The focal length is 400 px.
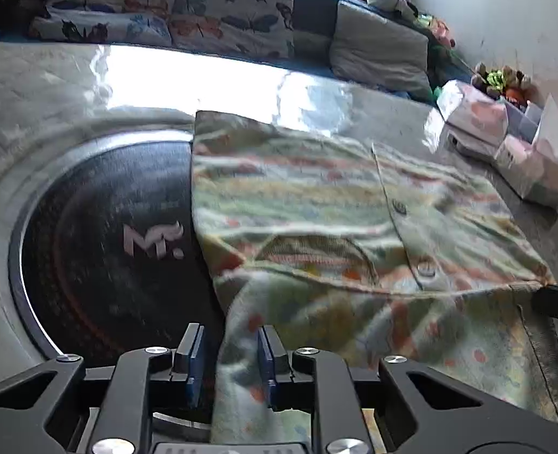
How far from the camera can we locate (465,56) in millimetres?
2187

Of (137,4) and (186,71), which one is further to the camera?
(137,4)

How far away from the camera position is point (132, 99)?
33.8 centimetres

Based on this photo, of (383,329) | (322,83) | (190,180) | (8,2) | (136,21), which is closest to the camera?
(383,329)

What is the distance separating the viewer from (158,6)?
148.6 cm

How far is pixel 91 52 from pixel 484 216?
472 millimetres

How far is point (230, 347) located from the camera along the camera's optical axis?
6.84 inches

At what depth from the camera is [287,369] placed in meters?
0.11

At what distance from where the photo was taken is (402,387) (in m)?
0.08

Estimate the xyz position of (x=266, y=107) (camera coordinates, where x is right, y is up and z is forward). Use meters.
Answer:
(-0.012, 0.123, 0.404)

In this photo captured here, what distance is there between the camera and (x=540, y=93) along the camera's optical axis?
1708mm

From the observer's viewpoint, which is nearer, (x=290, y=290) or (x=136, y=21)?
(x=290, y=290)

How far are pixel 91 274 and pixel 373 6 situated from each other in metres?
2.33

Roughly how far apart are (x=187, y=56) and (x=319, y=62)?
1.61 metres

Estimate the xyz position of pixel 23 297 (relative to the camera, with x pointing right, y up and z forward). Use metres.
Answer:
(-0.121, -0.033, 0.162)

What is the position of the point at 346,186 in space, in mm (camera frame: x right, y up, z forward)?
(56, 33, 325)

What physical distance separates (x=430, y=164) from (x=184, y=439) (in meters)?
0.39

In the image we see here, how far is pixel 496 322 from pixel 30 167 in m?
0.32

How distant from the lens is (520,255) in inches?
13.01

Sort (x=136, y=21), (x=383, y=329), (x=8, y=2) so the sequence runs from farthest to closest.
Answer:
1. (x=136, y=21)
2. (x=8, y=2)
3. (x=383, y=329)

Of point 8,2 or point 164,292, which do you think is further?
point 8,2

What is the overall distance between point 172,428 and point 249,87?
15.05 inches

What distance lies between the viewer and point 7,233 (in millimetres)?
185
